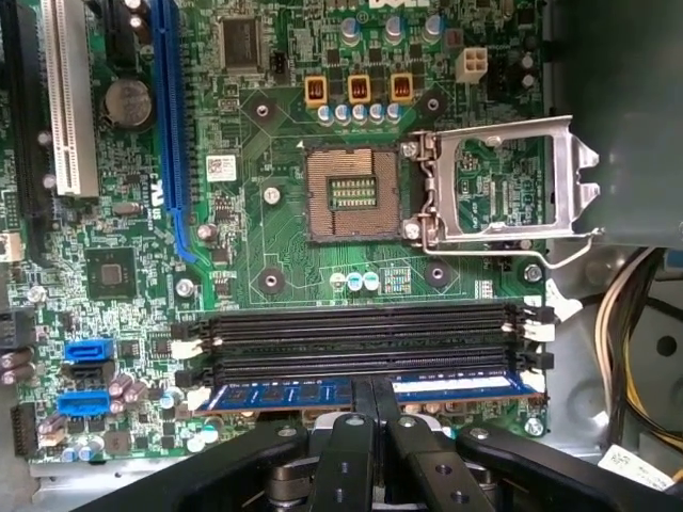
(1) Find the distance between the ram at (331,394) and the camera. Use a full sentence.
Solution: The distance from the camera to the ram at (331,394) comes out to 17.5 centimetres.
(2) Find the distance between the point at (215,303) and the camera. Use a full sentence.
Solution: The distance from the camera to the point at (215,303) comes out to 19.0 centimetres.
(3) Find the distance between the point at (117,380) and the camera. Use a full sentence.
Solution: The distance from the camera to the point at (117,380) comes out to 18.8 centimetres.
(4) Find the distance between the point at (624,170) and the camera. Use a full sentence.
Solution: The distance from the camera to the point at (624,170) comes out to 14.8 centimetres.
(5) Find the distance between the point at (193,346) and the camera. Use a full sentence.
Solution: The distance from the camera to the point at (193,346) comes out to 17.4 centimetres.
